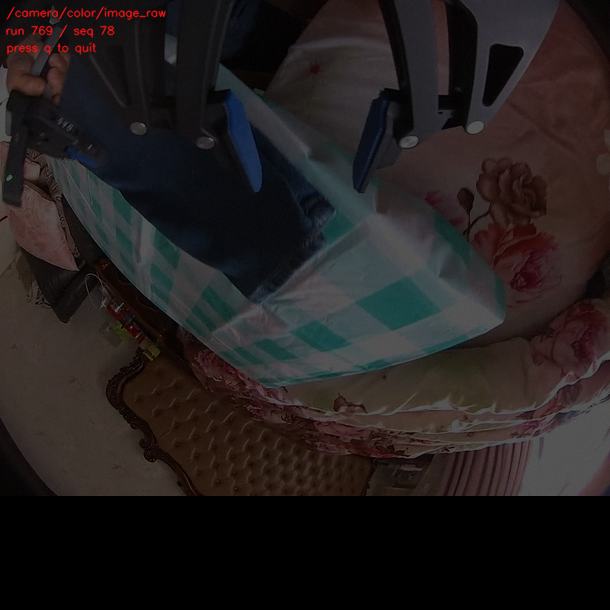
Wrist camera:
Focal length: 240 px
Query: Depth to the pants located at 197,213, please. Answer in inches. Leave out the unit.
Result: 7.1
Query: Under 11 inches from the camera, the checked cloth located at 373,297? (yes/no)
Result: yes
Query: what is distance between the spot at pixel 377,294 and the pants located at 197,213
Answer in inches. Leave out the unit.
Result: 6.4
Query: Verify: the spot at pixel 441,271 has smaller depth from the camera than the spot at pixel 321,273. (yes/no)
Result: yes
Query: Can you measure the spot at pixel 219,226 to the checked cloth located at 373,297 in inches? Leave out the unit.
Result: 5.3
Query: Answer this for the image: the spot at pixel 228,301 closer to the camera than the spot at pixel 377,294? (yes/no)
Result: no
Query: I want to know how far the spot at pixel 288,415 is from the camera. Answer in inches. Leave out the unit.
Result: 34.3
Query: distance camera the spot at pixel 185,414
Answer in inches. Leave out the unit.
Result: 38.1
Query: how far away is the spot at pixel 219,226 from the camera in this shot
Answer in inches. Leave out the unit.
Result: 6.9
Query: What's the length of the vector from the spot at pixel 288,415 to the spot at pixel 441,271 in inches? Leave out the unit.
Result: 41.8
